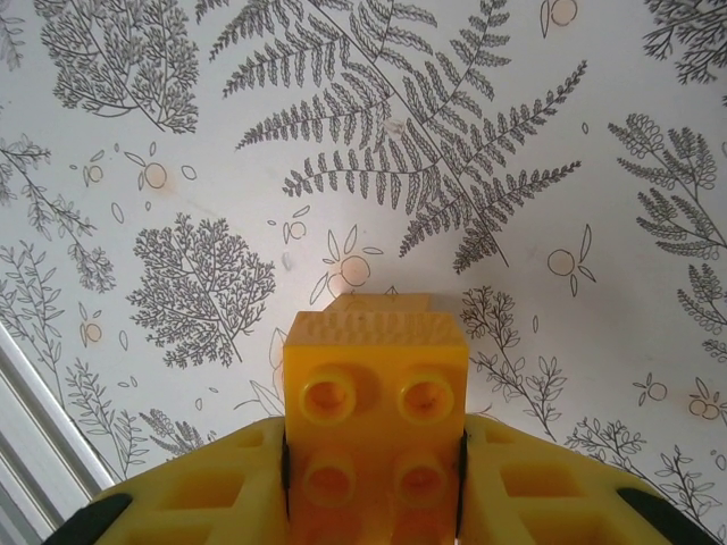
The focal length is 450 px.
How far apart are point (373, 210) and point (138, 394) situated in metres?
0.125

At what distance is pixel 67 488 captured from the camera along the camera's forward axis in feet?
0.659

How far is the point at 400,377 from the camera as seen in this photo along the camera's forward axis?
0.266 ft

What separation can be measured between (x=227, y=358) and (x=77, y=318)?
6.8 centimetres

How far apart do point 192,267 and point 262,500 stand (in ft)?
0.390

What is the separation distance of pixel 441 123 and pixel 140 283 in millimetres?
127

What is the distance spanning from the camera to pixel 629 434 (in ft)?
0.477

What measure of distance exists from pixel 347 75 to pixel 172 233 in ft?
0.280

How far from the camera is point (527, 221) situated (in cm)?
13.9

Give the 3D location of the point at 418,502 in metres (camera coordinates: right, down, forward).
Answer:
(0.010, 0.043, 0.082)

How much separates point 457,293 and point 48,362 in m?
0.175

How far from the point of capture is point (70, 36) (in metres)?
0.158

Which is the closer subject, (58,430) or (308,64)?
(308,64)

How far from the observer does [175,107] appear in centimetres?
15.5

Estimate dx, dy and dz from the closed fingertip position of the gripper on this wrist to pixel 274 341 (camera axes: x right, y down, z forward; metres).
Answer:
(-0.036, -0.010, 0.072)

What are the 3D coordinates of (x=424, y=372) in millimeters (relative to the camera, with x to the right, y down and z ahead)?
(10, 18, 79)

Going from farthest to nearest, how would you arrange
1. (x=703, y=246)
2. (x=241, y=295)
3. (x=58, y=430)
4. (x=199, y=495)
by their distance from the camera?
(x=58, y=430) → (x=241, y=295) → (x=703, y=246) → (x=199, y=495)

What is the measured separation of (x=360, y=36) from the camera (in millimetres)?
139

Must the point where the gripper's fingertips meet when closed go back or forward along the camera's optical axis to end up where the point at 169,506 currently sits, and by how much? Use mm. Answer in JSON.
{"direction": "back", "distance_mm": 27}

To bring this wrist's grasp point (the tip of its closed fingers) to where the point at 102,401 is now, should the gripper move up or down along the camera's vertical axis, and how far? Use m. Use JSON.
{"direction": "down", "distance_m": 0.019}

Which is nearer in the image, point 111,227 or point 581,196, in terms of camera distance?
point 581,196

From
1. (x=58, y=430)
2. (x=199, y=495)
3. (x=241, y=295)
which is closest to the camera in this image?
(x=199, y=495)

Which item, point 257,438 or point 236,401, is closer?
point 257,438

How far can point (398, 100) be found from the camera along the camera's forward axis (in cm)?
14.0

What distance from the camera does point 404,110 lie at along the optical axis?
140mm

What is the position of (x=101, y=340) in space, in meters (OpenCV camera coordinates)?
(-0.109, 0.028, 0.181)

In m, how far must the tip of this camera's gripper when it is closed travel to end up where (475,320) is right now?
0.068
